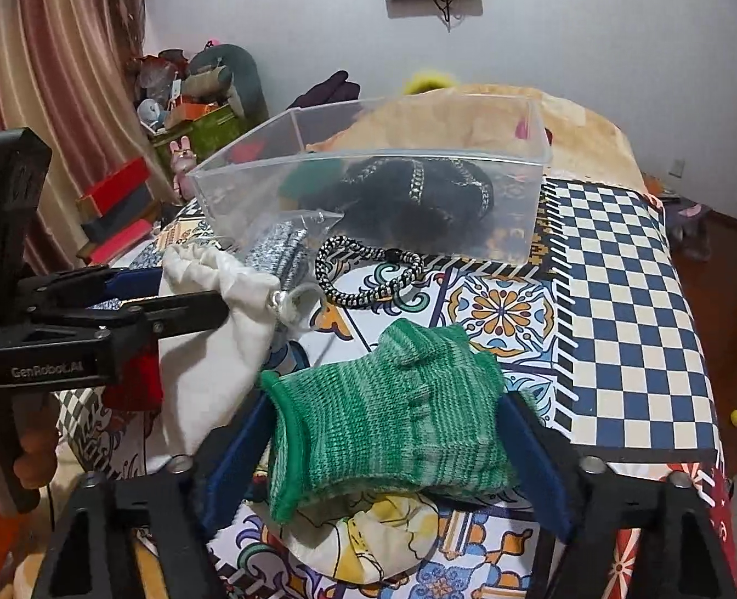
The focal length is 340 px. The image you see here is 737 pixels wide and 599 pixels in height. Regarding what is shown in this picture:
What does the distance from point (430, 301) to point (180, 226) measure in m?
0.324

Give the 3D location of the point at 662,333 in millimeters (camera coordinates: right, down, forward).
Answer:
(165, 18, 137)

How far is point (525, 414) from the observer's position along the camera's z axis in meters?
0.086

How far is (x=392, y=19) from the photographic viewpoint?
1132 mm

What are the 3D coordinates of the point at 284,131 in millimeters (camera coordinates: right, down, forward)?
(-91, -179, 324)

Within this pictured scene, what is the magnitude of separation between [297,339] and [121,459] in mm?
138

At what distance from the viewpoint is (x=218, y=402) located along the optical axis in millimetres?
138

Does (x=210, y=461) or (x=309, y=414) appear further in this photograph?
(x=309, y=414)

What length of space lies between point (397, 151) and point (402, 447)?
145 millimetres

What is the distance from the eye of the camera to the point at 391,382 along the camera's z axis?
106mm

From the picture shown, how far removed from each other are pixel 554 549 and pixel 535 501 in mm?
54

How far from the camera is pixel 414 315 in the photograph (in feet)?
0.600

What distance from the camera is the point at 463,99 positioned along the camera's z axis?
0.853 feet

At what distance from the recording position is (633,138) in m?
1.101

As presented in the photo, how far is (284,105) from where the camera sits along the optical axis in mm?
1599

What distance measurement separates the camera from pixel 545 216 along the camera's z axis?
0.228 m

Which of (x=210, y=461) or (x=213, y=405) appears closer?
(x=210, y=461)

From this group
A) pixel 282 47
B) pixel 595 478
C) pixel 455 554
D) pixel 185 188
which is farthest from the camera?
pixel 282 47

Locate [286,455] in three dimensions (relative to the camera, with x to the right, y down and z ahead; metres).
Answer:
(-0.025, 0.046, 0.091)

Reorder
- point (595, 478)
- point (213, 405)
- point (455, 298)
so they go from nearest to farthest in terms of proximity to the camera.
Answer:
point (595, 478), point (213, 405), point (455, 298)

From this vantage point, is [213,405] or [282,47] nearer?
[213,405]

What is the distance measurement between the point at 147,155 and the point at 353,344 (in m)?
1.896

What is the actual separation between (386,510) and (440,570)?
34mm
